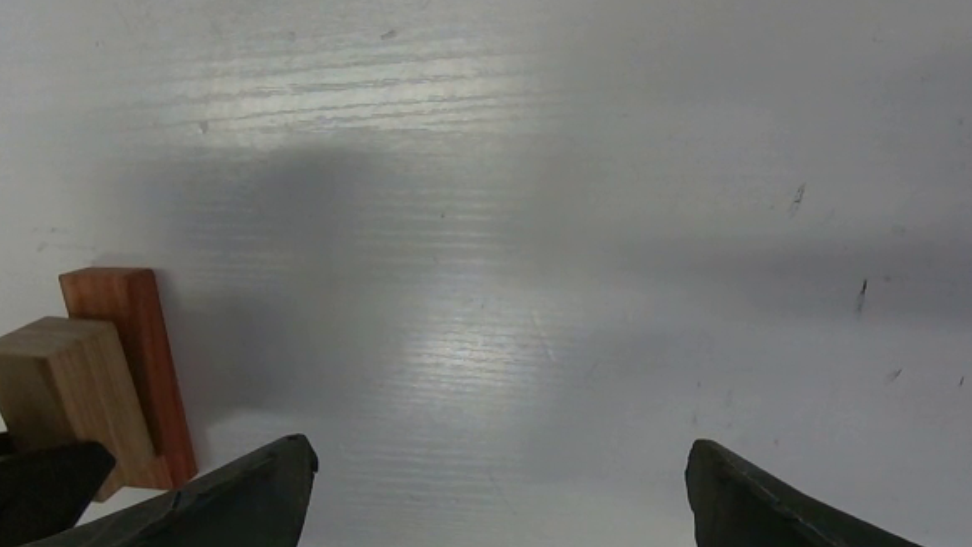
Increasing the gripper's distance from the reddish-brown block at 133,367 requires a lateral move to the right.
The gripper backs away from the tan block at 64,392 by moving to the right.
